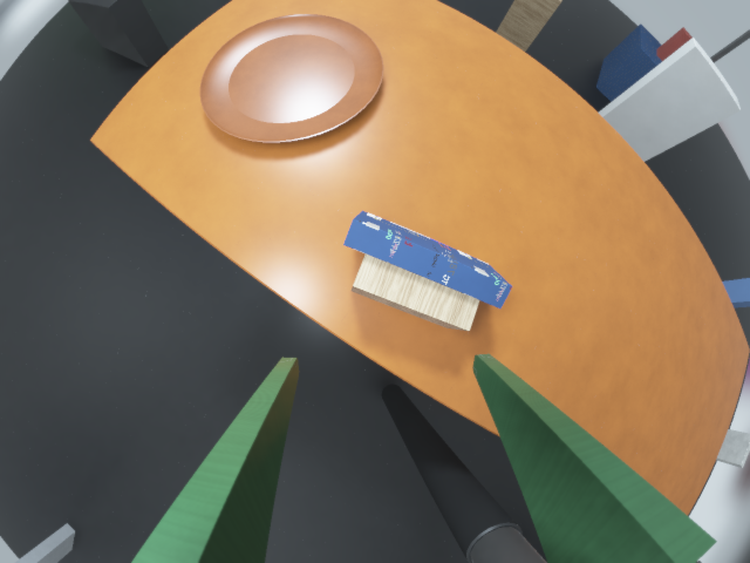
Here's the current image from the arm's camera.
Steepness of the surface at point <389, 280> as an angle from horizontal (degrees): 0°
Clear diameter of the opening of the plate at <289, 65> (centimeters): 26 cm
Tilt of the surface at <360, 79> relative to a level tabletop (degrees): 16°
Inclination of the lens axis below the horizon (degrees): 82°
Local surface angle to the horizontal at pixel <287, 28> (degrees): 18°
